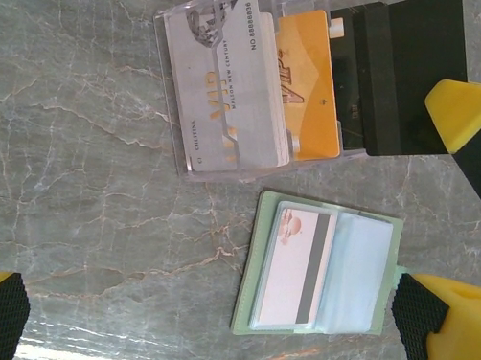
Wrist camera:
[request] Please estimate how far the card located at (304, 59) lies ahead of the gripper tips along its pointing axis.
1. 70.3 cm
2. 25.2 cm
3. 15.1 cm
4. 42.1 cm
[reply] 3. 15.1 cm
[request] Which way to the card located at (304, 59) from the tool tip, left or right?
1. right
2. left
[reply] 1. right
